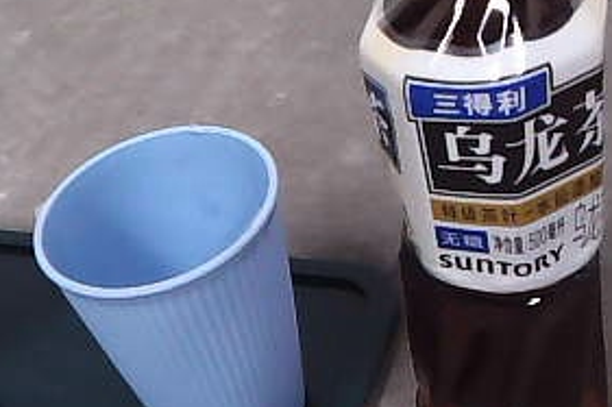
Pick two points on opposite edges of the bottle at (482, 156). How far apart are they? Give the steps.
True size: about 5.3 cm
Edges: (386, 156), (602, 156)
Apparent size = 602 - 386 = 216 px
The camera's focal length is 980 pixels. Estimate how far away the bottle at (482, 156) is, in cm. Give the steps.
Distance = focal length * true size / apparent size = 980 * 5.3 / 216 = 24.0 cm
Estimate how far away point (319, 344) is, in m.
0.40
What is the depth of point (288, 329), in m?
0.34
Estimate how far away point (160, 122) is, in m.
0.55
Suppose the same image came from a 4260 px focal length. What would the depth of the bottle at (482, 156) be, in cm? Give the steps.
Distance = focal length * true size / apparent size = 4260 * 5.3 / 216 = 104.5 cm
